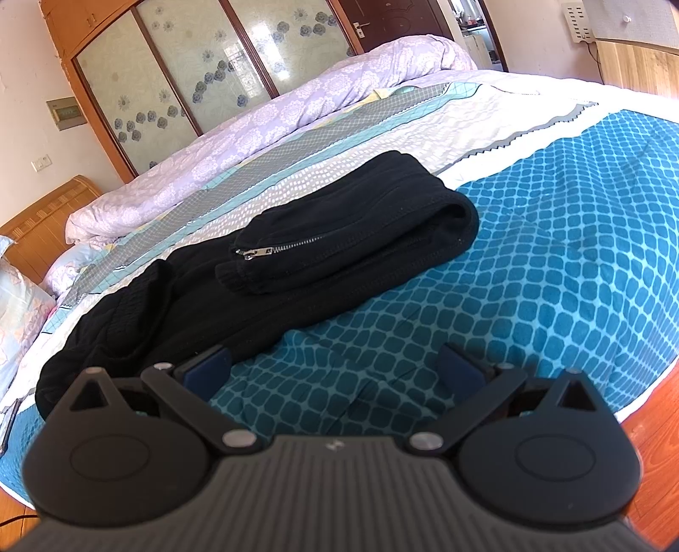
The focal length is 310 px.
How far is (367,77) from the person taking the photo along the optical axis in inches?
36.89

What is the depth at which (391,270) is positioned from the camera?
0.627 ft

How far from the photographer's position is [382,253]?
19.4 cm

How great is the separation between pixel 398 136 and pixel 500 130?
191 millimetres

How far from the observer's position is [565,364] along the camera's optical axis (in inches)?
4.35

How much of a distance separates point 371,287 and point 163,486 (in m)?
0.162

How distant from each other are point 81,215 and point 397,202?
146.2 cm

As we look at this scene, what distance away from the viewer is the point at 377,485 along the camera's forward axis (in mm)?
45

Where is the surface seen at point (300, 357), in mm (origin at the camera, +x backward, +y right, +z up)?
(-174, -19, -48)

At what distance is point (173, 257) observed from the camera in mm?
371

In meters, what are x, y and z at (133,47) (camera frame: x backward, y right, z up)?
(-1.535, -1.489, 1.673)

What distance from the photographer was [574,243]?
0.472 ft

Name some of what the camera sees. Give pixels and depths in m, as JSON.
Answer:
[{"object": "blue patterned cover", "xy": [531, 271], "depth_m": 0.143}, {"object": "zipper", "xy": [293, 246], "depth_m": 0.243}]

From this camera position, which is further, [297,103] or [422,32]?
[422,32]

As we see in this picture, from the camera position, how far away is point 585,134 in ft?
0.738

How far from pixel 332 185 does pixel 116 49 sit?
2.564 metres

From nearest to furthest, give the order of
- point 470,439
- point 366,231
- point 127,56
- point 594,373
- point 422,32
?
point 470,439 → point 594,373 → point 366,231 → point 127,56 → point 422,32

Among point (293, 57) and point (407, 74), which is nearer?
point (407, 74)
